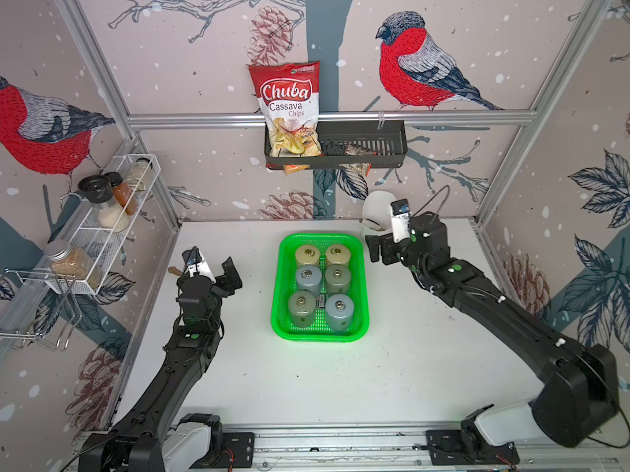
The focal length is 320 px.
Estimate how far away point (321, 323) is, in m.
0.951
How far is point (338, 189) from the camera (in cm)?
119.1
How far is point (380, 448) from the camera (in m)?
0.755
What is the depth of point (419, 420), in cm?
79.6
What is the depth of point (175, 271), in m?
1.083
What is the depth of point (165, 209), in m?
1.195
